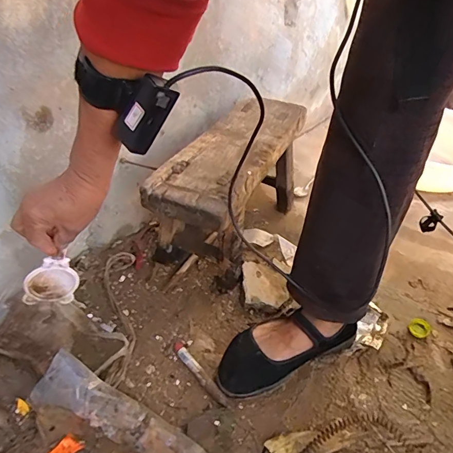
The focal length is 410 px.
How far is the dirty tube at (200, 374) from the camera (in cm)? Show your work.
Opposite edges: (175, 343), (226, 406)
True size ~ 11.7 cm
Size in the image = sqrt((226 - 175)**2 + (406 - 343)**2) = 81 px
Distance from the camera = focal length * true size / size in the image = 410 * 11.7 / 81 = 59.2 cm
